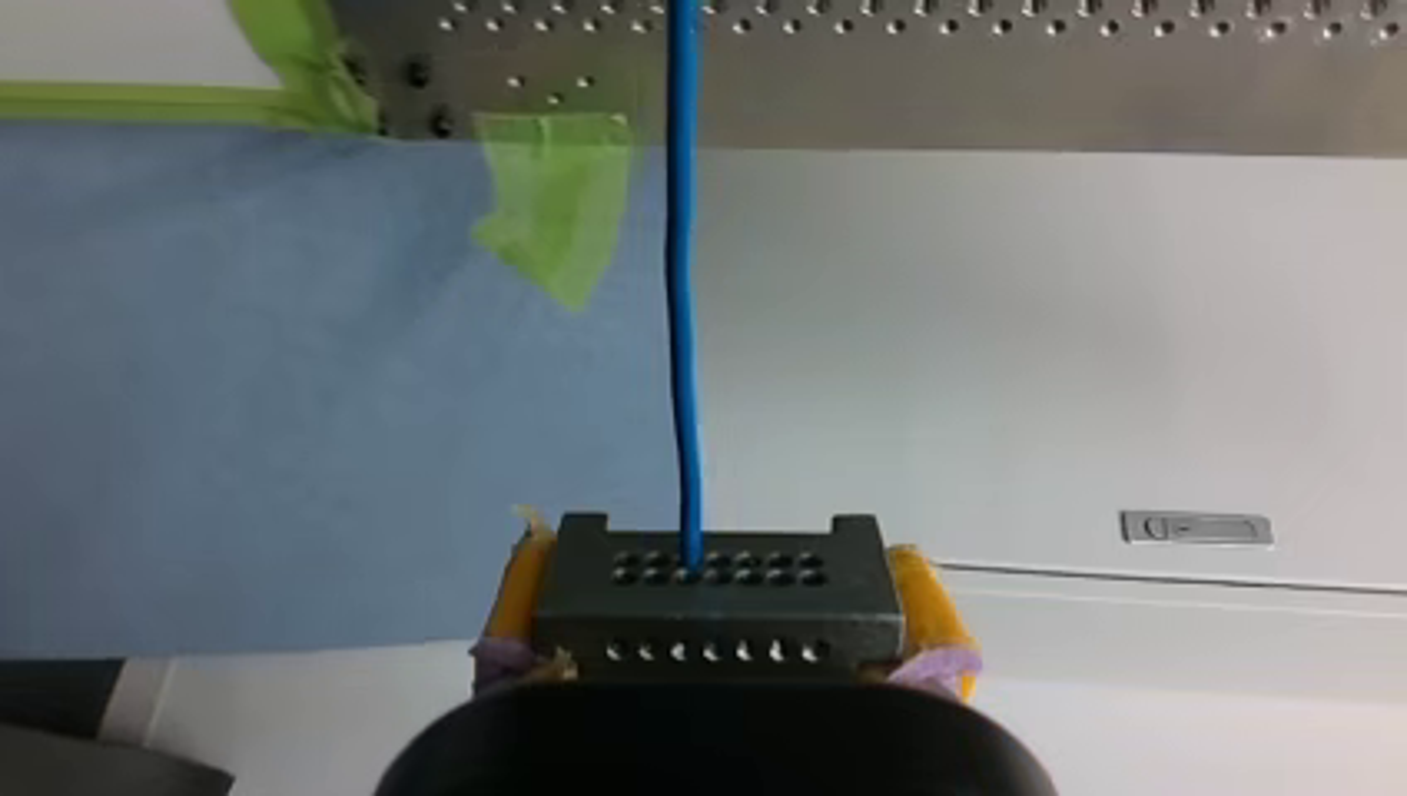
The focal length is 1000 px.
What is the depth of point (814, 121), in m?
0.427
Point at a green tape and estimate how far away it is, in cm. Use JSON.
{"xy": [559, 157], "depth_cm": 45.8}
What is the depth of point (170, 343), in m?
0.624
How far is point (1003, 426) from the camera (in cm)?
85.9
